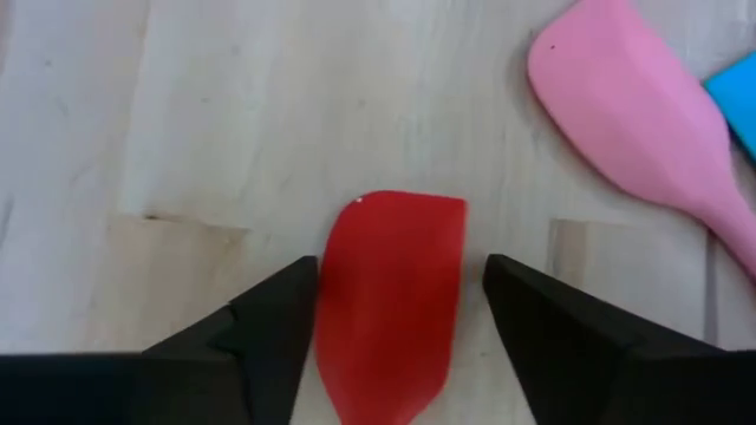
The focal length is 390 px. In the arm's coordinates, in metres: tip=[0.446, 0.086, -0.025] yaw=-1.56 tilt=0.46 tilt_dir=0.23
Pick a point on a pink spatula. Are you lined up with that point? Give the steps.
Pink spatula: pixel (626, 108)
Spot straight below the gripper: (413, 275)
Offset right in the image ≈ 0.053 m
Offset up in the image ≈ 0.043 m
Image right, in the arm's axes = (cos(yaw), sin(yaw)) = (cos(-1.56), sin(-1.56)) = (0.011, -1.000)
Image up, in the arm's axes = (-sin(yaw), cos(yaw)) = (1.000, 0.011)
Move = offset right · image right + offset up · image up = 0.053 · (0.011, -1.000) + 0.043 · (1.000, 0.011) = (0.044, -0.053) m
Target = tip + move = (0.446, 0.086) + (0.044, -0.053) = (0.490, 0.033) m
Length of the move = √(0.044² + (-0.053)²) = 0.069 m
Lined up (within 0.02 m)? 0.069 ≥ 0.02, so no
